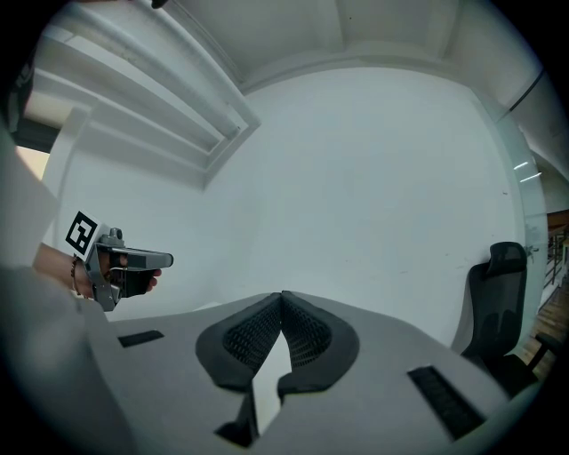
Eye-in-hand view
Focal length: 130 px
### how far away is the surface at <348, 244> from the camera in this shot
598 mm

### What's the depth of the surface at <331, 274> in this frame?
615 mm

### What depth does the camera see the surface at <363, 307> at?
542 mm

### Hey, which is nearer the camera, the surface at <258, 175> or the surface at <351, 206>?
the surface at <351, 206>

